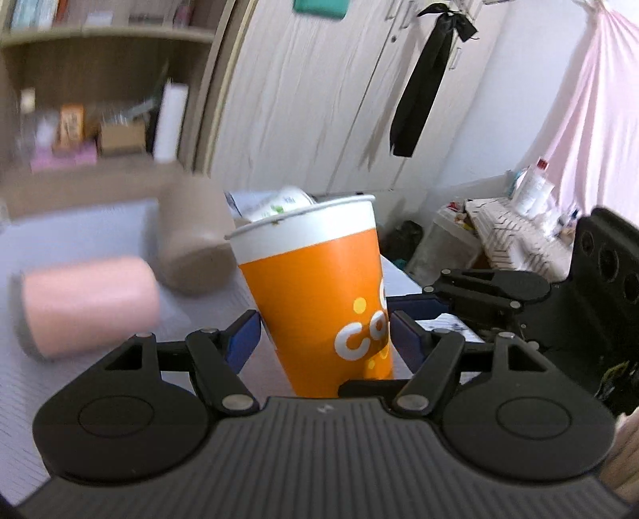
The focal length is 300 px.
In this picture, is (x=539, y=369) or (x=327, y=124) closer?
(x=539, y=369)

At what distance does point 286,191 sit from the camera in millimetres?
343

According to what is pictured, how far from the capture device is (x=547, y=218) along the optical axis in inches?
29.69

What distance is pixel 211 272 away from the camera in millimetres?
240

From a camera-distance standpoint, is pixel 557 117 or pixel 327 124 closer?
pixel 327 124

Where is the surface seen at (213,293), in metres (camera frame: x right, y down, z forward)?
(-0.102, 0.044, 0.262)

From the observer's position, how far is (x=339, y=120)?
0.740 meters

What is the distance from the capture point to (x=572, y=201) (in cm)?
88.6

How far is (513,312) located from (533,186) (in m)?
0.796

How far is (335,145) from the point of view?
79.3cm

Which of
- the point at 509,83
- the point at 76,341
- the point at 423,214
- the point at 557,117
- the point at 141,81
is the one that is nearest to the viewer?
the point at 76,341

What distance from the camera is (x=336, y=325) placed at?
0.443ft

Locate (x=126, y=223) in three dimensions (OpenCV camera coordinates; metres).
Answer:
(-0.227, -0.027, 0.289)

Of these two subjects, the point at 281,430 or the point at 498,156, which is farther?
the point at 498,156

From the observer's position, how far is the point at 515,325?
0.145 meters

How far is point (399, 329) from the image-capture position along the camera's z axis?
0.425ft

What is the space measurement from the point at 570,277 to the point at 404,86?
83.5 cm

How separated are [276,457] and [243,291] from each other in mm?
246

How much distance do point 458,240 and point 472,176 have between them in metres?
0.450

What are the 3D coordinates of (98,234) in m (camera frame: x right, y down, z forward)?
(-0.246, -0.014, 0.258)

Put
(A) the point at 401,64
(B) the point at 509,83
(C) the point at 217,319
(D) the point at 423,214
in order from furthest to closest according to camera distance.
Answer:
(D) the point at 423,214, (B) the point at 509,83, (A) the point at 401,64, (C) the point at 217,319

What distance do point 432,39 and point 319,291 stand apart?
0.814 metres

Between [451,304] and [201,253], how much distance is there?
19.0 cm
